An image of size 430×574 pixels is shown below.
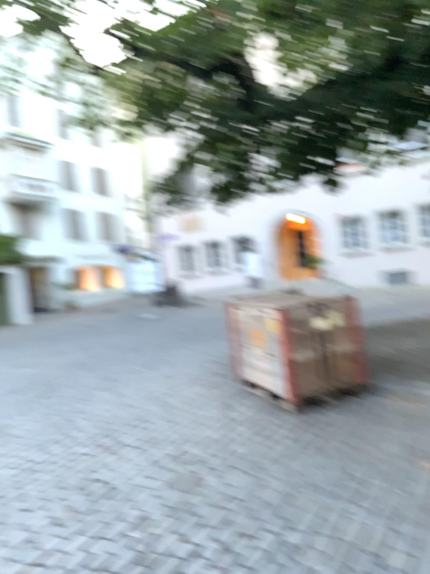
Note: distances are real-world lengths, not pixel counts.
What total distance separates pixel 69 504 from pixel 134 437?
1069 mm

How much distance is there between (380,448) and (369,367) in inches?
44.7

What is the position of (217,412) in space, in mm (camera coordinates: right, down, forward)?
(30, 1233, 4512)

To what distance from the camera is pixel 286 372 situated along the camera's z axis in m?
4.48

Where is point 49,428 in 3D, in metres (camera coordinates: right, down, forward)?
(-1.50, 1.34, 4.39)

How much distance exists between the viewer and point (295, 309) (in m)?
4.61

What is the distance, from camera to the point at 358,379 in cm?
437

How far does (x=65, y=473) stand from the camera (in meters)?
3.50

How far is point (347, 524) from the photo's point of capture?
2.44 metres

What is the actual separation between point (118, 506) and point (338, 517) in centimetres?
130

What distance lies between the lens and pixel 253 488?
9.68ft

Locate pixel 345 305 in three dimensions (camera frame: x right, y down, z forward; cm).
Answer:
(121, 22, 445)

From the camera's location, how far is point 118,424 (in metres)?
4.39

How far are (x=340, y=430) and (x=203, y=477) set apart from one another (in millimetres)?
1247

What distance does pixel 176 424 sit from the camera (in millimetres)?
4277

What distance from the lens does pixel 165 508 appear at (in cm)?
283

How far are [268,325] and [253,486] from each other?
72.9 inches
